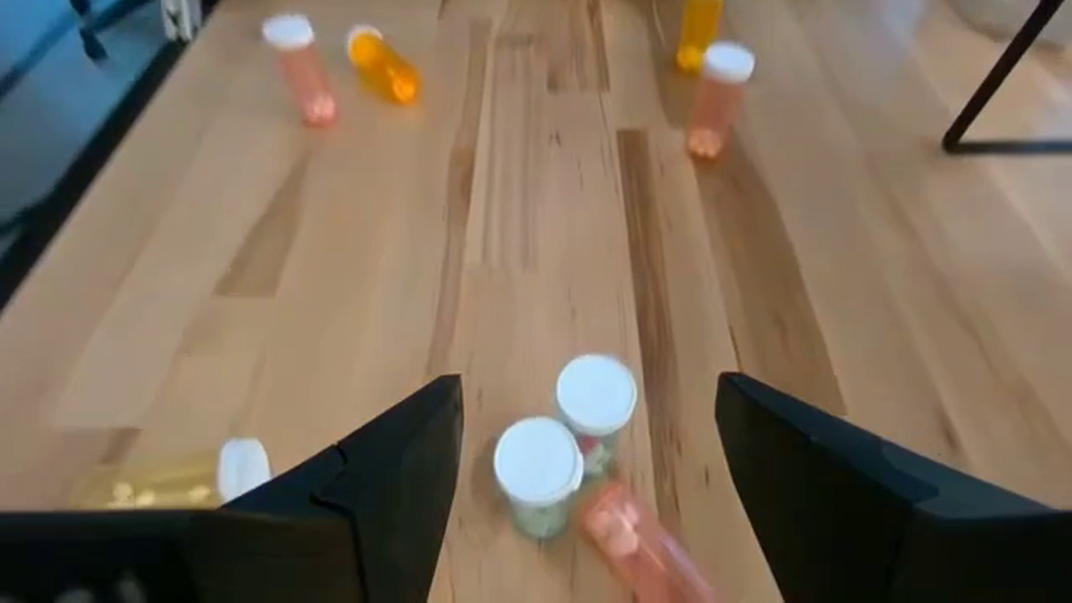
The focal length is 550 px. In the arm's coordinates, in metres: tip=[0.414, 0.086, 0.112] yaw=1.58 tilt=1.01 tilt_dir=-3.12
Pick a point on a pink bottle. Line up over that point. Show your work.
Pink bottle: pixel (649, 560)
Spot straight below the gripper: (580, 545)
Error right in the picture ~ 0.025 m
Error up in the picture ~ -0.006 m
Picture right, in the arm's axes = (cos(yaw), sin(yaw)) = (cos(1.58), sin(1.58)) = (-0.009, 1.000)
Picture up, in the arm's axes = (-sin(yaw), cos(yaw)) = (-1.000, -0.009)
Move = error right * picture right + error up * picture up = 0.025 * (-0.009, 1.000) + (-0.006) * (-1.000, -0.009) = (0.006, 0.025) m
New position = tip + move = (0.414, 0.086) + (0.006, 0.025) = (0.420, 0.111) m
Distance to move = sqrt(0.006**2 + 0.025**2) = 0.026 m
Already lined up (within 0.02 m)? 0.026 >= 0.02, so no
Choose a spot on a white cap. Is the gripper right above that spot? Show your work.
White cap: pixel (597, 386)
Spot straight below the gripper: (580, 545)
Error right in the picture ~ 0.005 m
Error up in the picture ~ 0.034 m
Picture right, in the arm's axes = (cos(yaw), sin(yaw)) = (cos(1.58), sin(1.58)) = (-0.009, 1.000)
Picture up, in the arm's axes = (-sin(yaw), cos(yaw)) = (-1.000, -0.009)
Move = error right * picture right + error up * picture up = 0.005 * (-0.009, 1.000) + 0.034 * (-1.000, -0.009) = (-0.034, 0.005) m
New position = tip + move = (0.414, 0.086) + (-0.034, 0.005) = (0.380, 0.091) m
Distance to move = sqrt((-0.034)**2 + 0.005**2) = 0.034 m
Lined up (within 0.02 m)? 0.034 >= 0.02, so no
